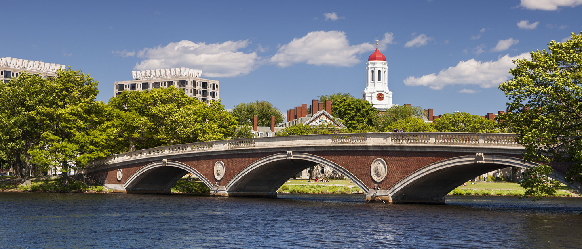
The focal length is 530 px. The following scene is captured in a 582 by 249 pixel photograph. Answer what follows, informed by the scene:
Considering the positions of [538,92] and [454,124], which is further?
[454,124]

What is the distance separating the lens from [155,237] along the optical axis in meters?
24.9

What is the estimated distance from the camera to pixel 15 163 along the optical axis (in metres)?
73.2

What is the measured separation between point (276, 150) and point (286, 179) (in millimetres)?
9273

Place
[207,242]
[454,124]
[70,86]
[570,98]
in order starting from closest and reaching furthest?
[207,242]
[570,98]
[70,86]
[454,124]

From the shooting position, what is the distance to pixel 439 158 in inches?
1410

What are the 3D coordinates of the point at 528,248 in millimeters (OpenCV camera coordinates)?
(9667, 5051, 21562)

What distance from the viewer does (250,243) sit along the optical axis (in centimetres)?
2322

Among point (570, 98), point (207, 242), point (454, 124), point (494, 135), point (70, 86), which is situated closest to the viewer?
point (207, 242)

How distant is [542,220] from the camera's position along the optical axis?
103 ft

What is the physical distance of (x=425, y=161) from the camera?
36.5 meters

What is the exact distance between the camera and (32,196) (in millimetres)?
47844

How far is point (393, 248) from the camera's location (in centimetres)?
2197

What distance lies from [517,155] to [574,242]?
412 inches

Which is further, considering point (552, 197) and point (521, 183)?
point (552, 197)

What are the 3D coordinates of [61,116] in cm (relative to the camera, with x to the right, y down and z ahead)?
(-2376, -88, 5488)

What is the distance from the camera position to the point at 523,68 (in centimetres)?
3195

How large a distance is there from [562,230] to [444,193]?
16.9 meters

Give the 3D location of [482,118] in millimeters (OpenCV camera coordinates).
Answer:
(28477, -902, 78812)

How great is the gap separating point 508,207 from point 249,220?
896 inches

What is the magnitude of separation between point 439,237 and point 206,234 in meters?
11.1

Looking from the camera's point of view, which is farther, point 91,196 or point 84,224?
point 91,196

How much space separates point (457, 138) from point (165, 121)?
34960 millimetres
